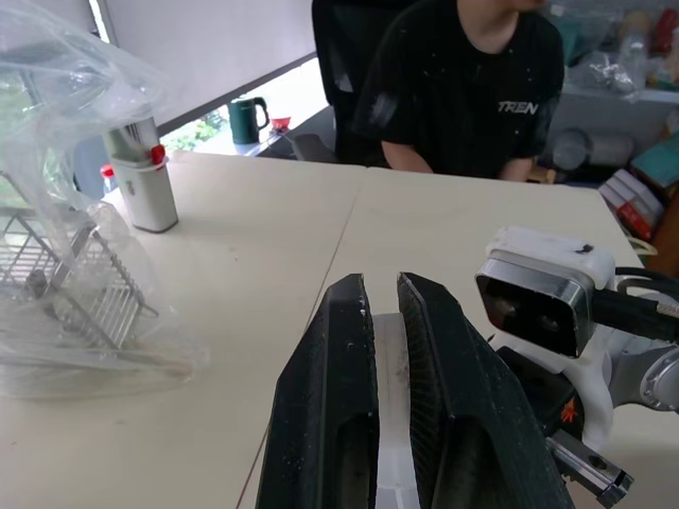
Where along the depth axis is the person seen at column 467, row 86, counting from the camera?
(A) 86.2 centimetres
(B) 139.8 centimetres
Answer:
A
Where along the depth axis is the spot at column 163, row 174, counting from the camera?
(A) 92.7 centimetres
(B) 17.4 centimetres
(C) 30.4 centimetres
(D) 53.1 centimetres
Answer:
D
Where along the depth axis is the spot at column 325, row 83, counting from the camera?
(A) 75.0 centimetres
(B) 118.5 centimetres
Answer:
B
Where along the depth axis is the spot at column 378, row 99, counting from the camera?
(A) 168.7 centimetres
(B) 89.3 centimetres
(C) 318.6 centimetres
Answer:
B
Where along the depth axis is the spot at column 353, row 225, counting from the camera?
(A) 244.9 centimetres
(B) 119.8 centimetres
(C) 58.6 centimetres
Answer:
C
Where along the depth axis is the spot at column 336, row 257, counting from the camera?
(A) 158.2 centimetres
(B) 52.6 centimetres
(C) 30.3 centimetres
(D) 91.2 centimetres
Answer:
B
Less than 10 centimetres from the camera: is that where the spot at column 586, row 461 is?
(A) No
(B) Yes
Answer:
A
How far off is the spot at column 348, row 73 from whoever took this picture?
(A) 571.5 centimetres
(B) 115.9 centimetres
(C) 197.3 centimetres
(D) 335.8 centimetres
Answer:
B
